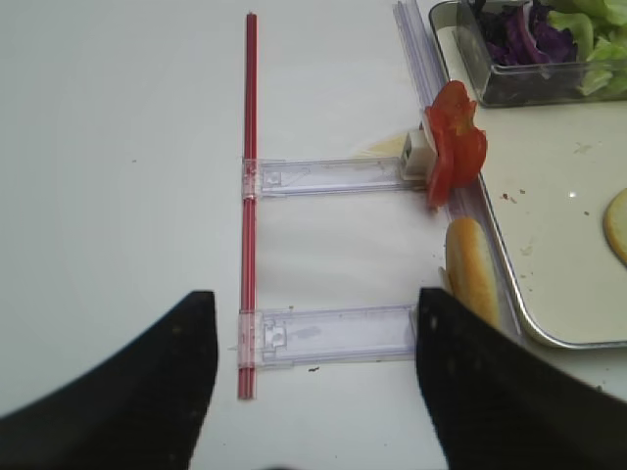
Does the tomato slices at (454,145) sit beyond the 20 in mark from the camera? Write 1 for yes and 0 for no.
0
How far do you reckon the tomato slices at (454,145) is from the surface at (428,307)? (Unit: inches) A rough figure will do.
11 in
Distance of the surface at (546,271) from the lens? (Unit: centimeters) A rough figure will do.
36 cm
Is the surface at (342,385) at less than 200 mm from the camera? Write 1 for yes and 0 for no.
0
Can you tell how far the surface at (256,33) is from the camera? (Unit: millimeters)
505 mm
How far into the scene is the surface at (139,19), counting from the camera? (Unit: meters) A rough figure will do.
0.52 m
